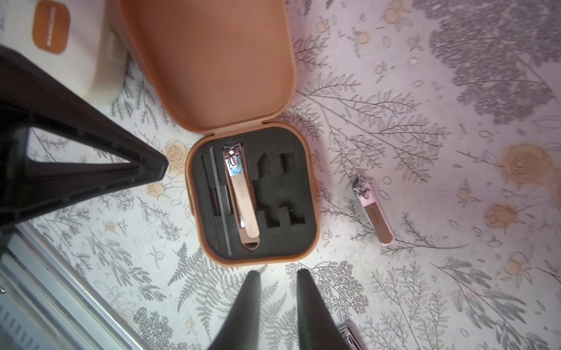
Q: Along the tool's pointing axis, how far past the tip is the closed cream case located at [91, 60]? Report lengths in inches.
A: 5.0 inches
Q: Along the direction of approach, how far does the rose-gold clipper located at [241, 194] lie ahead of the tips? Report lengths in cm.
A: 7.8 centimetres
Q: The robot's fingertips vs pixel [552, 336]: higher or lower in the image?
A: higher
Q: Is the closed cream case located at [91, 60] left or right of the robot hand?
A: left
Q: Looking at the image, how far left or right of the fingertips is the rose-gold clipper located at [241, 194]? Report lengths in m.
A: left by 0.031 metres
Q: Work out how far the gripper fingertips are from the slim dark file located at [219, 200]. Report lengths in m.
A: 0.096 metres
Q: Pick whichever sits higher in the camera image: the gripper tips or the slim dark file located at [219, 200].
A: the slim dark file located at [219, 200]
